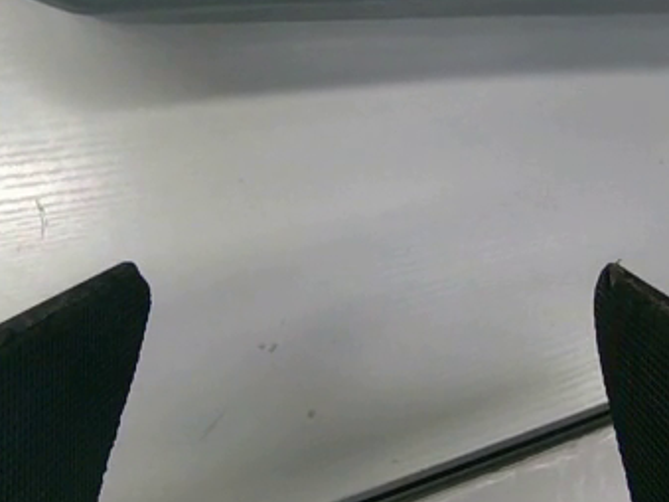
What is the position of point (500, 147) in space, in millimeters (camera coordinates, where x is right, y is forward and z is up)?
(90, 413, 56)

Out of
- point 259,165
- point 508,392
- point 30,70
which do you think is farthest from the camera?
point 508,392

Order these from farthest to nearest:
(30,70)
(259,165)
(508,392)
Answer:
(508,392), (259,165), (30,70)

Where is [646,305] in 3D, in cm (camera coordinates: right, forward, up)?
(4.8, 11.6, -0.8)

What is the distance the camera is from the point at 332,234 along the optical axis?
1.261 ft

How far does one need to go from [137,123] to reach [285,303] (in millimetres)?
108

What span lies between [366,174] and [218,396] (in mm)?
127

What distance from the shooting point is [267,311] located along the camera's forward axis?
0.375 metres

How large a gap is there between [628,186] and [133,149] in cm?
27.6

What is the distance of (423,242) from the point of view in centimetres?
39.9

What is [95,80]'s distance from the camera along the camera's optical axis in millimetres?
351

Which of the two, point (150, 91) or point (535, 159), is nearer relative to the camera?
point (150, 91)

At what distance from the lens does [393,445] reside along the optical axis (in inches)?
15.53

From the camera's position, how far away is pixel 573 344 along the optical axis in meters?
0.428

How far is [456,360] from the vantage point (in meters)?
0.405

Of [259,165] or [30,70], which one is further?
[259,165]

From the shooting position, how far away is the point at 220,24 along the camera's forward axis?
0.367m

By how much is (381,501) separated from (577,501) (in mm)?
114

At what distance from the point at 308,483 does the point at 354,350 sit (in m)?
0.066

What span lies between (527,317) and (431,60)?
0.485 ft

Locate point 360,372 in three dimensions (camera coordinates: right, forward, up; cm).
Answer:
(1.3, 38.9, -5.9)

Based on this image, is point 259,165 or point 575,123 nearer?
point 259,165

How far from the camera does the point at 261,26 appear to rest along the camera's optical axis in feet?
1.224
